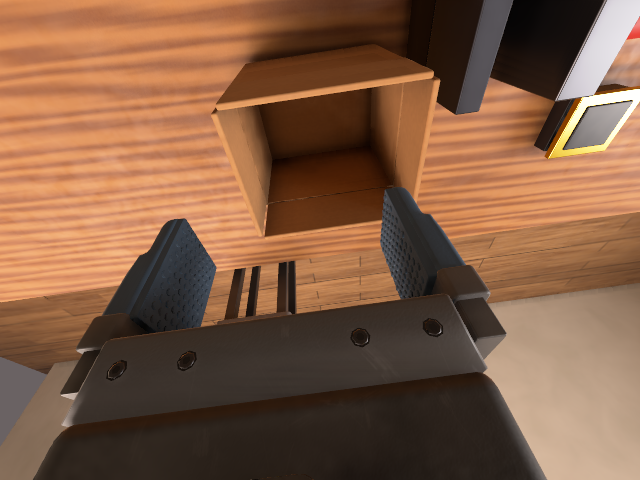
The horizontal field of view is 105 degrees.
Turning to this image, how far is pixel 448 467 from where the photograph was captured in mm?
42

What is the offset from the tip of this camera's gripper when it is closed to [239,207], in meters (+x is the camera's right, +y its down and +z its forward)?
(-0.167, -0.069, 0.428)

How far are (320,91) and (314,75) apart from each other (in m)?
0.052

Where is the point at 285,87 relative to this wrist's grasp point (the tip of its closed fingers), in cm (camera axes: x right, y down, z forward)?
(-1.7, -13.6, 9.8)

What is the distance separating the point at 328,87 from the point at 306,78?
47 mm

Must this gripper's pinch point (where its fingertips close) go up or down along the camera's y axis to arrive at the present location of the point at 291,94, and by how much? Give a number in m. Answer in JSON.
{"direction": "up", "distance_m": 0.122}

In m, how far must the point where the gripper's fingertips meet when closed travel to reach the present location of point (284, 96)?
0.148

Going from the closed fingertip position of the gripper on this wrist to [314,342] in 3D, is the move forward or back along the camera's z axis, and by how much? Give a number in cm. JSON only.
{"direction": "back", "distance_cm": 6.9}

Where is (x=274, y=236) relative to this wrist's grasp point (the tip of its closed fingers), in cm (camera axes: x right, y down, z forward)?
(-4.5, 0.0, 19.6)

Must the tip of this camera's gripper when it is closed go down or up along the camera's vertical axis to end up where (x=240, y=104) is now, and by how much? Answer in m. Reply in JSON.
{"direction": "up", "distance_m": 0.114}

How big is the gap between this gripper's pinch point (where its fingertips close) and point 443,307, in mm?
84

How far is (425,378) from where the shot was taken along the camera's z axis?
0.175 feet

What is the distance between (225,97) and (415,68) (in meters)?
0.175

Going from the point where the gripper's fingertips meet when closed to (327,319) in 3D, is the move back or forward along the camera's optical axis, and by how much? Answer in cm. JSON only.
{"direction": "back", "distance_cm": 6.6}

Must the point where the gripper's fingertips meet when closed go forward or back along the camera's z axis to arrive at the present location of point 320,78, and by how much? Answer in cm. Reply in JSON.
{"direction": "forward", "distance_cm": 10.8}

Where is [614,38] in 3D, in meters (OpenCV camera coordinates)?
(0.261, -0.179, 0.220)

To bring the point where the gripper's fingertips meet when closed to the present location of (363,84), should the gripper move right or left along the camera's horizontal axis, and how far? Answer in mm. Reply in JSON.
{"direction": "right", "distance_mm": 52}

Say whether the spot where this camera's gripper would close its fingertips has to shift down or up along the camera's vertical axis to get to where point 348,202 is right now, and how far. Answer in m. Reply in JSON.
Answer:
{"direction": "up", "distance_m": 0.050}

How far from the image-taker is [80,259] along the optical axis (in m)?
0.624

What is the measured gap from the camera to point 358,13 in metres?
0.351
